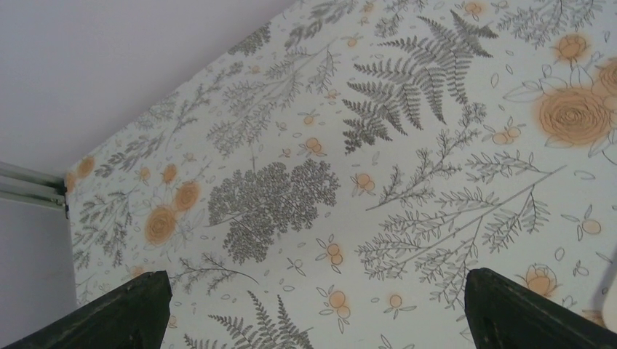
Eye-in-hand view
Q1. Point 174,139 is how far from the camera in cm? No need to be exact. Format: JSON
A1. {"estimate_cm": 35}

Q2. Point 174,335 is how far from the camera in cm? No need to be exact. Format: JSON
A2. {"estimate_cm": 28}

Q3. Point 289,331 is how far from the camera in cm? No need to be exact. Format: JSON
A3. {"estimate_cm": 24}

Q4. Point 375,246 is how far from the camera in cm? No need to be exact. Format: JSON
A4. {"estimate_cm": 24}

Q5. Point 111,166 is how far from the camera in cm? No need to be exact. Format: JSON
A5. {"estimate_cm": 37}

